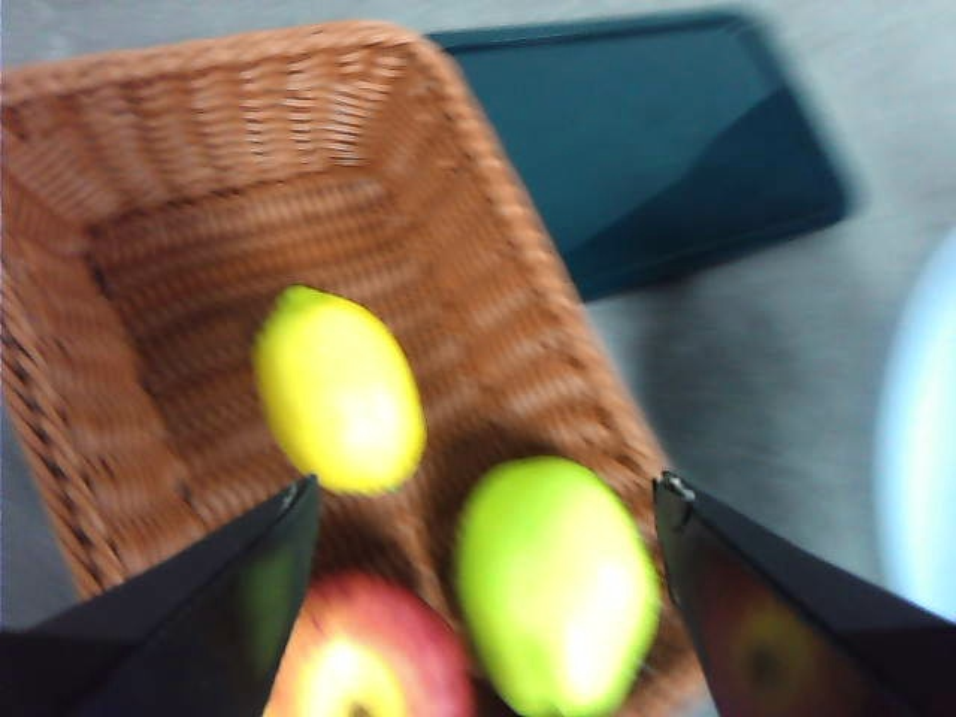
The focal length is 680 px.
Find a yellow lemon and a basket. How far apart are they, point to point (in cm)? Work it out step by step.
Yellow lemon: pixel (339, 392), depth ≈ 23.6 cm
Basket: pixel (181, 241), depth ≈ 28.8 cm
Offset across the image ≈ 9.9 cm
Depth offset = 28.8 - 23.6 = 5.2 cm
Distance = √(offset across the image² + depth offset²) = √(9.9² + 5.2²) = 11.2 cm
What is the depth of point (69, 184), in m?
0.260
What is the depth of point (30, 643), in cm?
6.1
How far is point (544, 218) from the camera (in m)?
0.353
